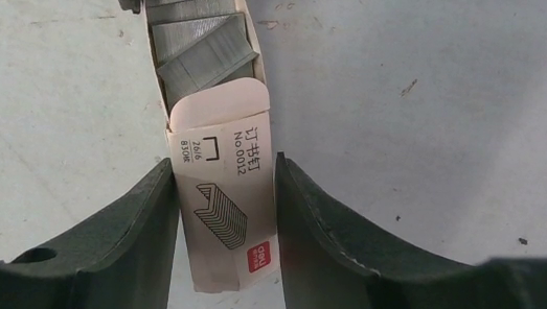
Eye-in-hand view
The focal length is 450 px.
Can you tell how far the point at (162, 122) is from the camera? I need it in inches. 5.6 in
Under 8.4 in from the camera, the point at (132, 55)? yes
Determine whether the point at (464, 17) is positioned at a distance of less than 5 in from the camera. no
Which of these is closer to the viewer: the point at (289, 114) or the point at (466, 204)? the point at (289, 114)
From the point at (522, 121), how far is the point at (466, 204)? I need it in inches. 1.5 in
